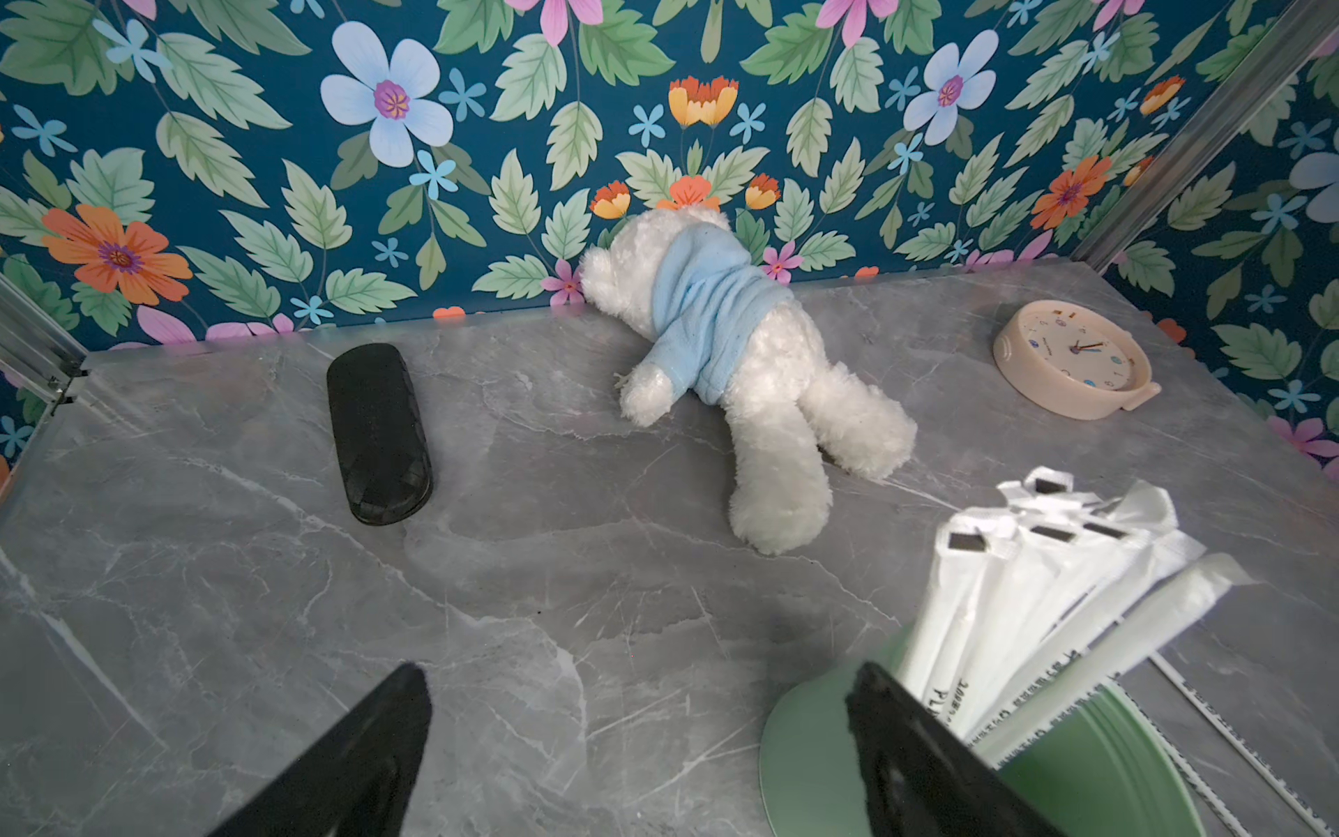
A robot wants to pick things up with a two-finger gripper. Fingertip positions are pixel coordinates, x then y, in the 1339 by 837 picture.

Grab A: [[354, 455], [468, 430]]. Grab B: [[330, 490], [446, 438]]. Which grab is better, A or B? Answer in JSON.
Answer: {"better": "B", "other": "finger_hits_object"}

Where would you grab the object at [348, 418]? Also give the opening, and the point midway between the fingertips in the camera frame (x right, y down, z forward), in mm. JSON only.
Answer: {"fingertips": [[330, 455], [437, 419]], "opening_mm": 82, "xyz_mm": [-216, 12, 388]}

